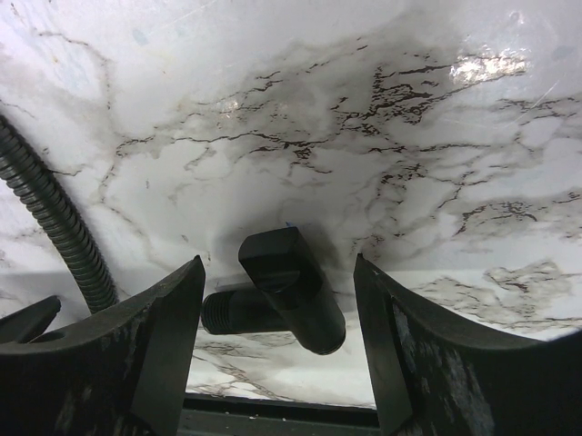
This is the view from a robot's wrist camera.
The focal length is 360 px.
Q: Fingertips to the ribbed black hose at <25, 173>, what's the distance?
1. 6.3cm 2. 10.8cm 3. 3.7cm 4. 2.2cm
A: 2
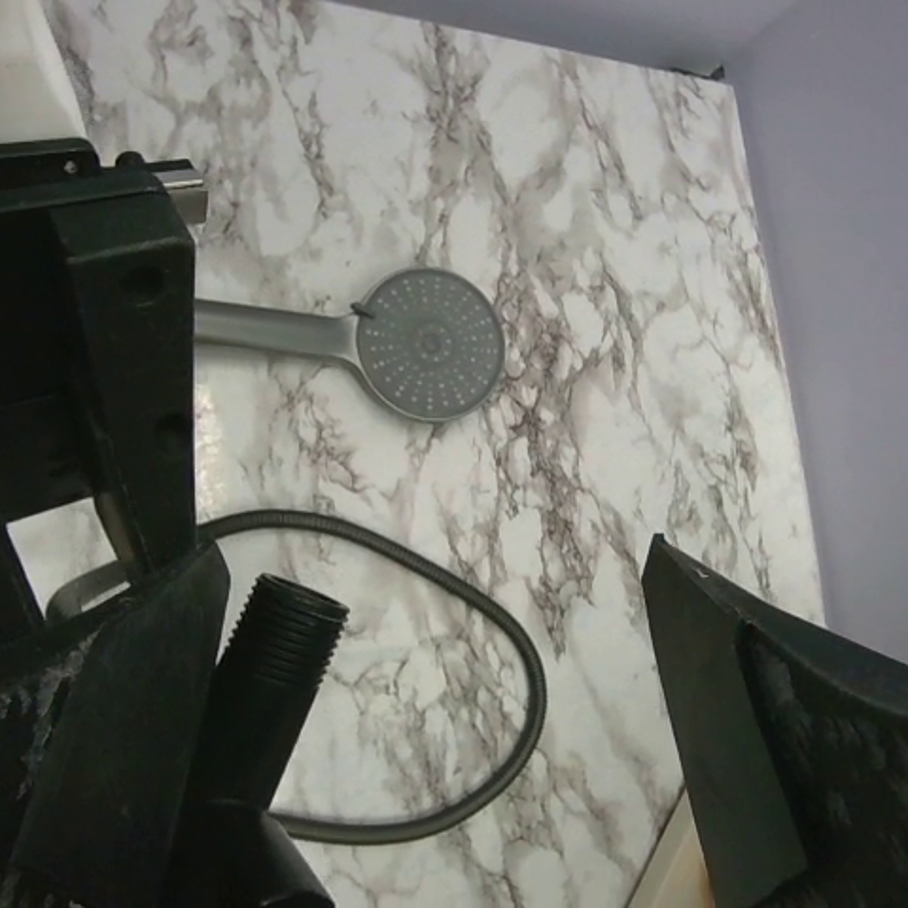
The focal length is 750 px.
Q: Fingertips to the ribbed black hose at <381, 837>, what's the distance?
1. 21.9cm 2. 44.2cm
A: 2
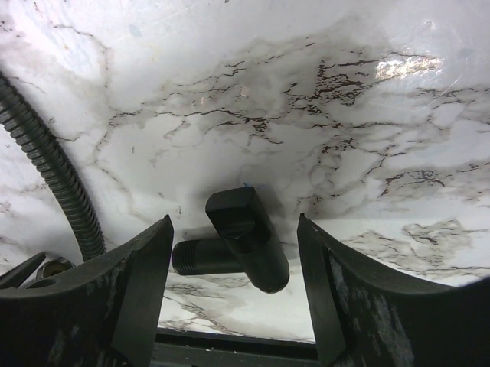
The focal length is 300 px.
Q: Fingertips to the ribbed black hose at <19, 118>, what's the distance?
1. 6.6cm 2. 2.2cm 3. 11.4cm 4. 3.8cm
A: 3
